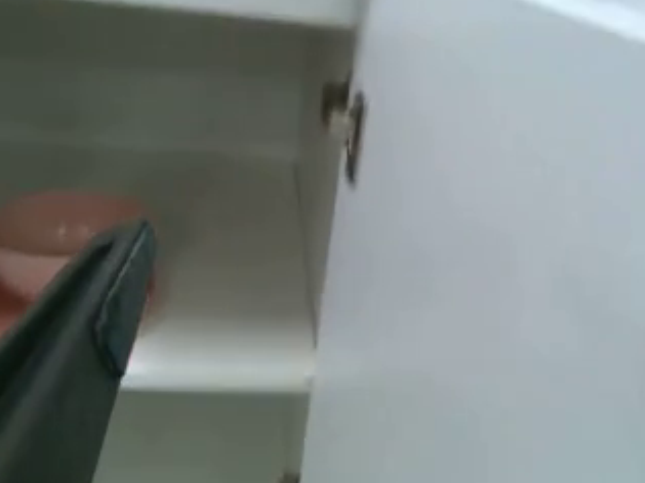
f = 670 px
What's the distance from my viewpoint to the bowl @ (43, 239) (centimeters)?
Roughly 63.5 centimeters from the viewpoint.
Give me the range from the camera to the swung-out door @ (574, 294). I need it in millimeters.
Around 221 millimeters.
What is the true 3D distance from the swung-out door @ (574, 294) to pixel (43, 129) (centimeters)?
Best guess: 81.4 centimeters.
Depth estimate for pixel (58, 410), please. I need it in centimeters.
Somewhere near 8.5 centimeters.
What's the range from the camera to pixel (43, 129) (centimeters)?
The camera is 88.8 centimeters from pixel (43, 129).
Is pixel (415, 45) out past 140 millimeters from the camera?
yes
